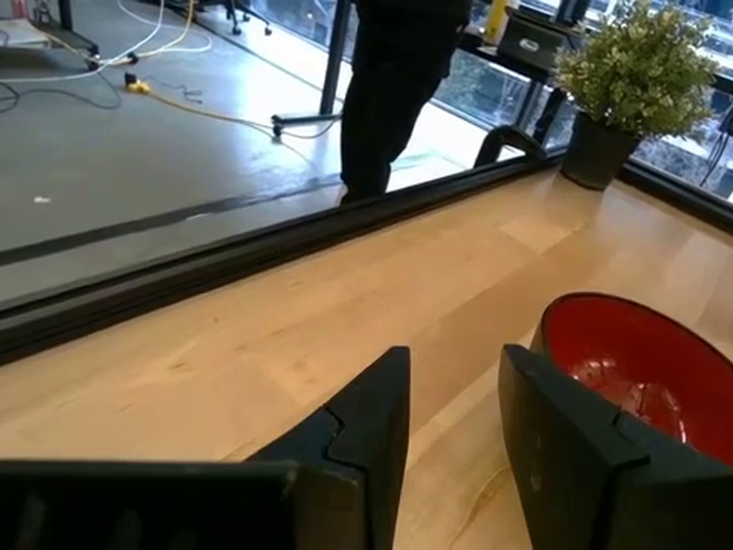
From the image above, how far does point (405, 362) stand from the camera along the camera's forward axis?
0.095 metres

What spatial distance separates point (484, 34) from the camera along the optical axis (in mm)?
1975

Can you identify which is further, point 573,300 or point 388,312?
point 388,312

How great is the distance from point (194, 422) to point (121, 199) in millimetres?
1789

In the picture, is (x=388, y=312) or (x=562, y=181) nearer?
(x=388, y=312)

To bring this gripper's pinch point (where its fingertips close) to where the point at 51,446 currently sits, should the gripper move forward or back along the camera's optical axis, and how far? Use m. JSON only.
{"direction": "forward", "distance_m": 0.107}

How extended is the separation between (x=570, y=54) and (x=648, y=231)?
9.31 inches

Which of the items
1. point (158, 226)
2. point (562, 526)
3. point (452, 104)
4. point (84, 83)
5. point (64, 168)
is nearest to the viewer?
point (562, 526)

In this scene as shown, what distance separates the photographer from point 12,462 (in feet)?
0.124

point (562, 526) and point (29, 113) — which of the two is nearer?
point (562, 526)

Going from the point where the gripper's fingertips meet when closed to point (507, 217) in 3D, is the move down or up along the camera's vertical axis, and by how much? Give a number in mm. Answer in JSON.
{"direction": "up", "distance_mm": 79}

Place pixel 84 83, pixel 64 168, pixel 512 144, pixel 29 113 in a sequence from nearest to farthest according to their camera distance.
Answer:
pixel 512 144 < pixel 64 168 < pixel 29 113 < pixel 84 83

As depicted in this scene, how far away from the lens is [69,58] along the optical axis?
8.933 feet

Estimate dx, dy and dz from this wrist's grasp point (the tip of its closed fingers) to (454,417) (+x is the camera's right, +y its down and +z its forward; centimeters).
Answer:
(2.9, 5.9, 16.2)

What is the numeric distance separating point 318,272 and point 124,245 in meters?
1.460

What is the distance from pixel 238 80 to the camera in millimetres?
3088

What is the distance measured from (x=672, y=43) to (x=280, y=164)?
2002 millimetres

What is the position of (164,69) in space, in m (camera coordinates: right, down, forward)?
(-1.140, -1.166, 2.911)

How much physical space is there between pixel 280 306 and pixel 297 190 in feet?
6.243

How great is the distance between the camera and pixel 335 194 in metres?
2.221

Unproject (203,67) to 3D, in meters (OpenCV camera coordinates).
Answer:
(-0.983, -1.262, 3.109)

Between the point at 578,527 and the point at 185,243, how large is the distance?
175.1 centimetres

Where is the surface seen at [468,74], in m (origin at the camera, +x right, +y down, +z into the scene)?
(0.697, -1.371, 3.329)

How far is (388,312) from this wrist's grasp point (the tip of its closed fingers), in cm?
22.5

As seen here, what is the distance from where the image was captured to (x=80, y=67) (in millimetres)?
2667

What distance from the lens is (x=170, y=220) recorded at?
5.836 feet

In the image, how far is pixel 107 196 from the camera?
1811mm
